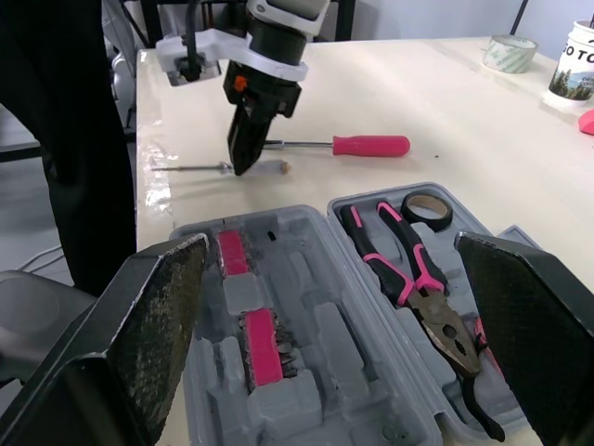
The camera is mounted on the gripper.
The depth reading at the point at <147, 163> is 38.0 centimeters.
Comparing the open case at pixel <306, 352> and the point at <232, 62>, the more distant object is the point at <232, 62>.
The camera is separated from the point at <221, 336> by 22.2 centimeters.
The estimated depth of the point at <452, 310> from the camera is 23.4 centimeters.
